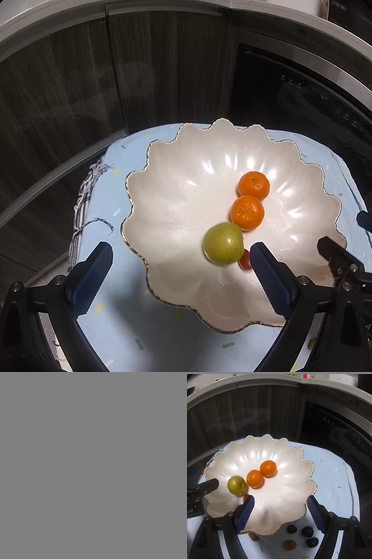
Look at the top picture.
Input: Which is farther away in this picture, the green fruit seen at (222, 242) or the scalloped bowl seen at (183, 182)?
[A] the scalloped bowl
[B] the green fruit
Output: A
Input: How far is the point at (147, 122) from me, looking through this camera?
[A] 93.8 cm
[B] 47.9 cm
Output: B
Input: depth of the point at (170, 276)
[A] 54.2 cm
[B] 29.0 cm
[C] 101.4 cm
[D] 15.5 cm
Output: D
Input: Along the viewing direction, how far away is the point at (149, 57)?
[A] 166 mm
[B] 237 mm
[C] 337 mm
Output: C
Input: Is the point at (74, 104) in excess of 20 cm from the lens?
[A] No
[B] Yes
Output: B
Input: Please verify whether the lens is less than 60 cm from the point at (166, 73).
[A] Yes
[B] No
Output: A
